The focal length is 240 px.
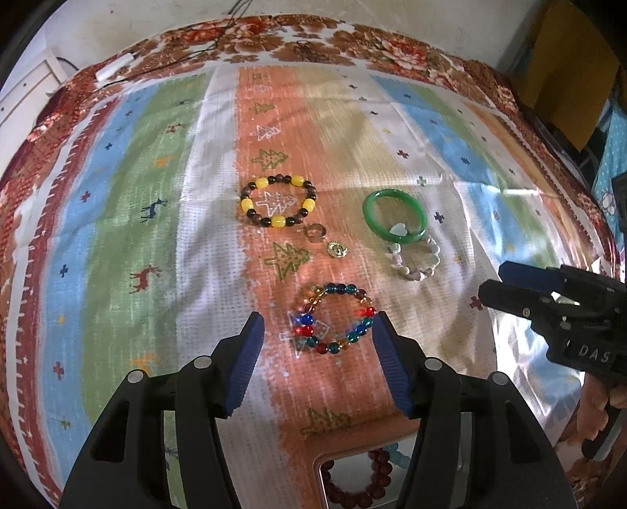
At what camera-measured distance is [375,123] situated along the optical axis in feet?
1.13

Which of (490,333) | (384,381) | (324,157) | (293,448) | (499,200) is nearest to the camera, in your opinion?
(293,448)

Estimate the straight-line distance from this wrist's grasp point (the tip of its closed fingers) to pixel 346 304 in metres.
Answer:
0.08

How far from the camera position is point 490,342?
196 millimetres

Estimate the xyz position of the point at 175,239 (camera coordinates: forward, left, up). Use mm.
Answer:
(206, 139, 18)

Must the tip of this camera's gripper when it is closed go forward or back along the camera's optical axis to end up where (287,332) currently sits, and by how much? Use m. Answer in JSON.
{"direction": "forward", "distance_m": 0.057}

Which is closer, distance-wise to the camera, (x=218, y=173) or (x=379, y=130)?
(x=218, y=173)

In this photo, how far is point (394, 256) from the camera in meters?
0.23

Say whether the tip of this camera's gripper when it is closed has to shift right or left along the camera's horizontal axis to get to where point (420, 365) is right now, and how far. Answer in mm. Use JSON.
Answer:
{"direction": "right", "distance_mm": 37}

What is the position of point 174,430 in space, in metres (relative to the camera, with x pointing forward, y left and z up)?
(0.127, 0.112, -0.134)

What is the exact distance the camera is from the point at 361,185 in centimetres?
27.3

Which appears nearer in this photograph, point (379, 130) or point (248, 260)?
point (248, 260)

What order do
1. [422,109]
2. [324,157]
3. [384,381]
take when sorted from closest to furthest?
[384,381], [324,157], [422,109]

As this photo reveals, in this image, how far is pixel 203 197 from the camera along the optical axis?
0.23 metres

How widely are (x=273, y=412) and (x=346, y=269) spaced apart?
140 mm

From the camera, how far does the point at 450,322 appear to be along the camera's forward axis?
21.2 cm

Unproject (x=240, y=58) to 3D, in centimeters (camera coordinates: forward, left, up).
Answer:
(42.6, 19.3, 50.4)

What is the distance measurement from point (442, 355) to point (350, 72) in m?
0.60

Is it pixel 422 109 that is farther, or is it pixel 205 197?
pixel 422 109

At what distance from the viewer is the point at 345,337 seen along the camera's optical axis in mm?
193

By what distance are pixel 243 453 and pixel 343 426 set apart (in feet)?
0.27

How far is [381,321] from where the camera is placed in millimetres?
108

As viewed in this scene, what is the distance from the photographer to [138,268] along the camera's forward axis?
7.29 inches

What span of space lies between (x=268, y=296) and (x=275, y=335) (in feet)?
0.11

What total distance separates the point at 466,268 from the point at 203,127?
0.40 meters

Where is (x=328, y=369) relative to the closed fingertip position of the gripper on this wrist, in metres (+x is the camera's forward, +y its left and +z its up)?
(0.049, -0.009, -0.054)

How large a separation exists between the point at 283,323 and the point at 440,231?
0.680 ft
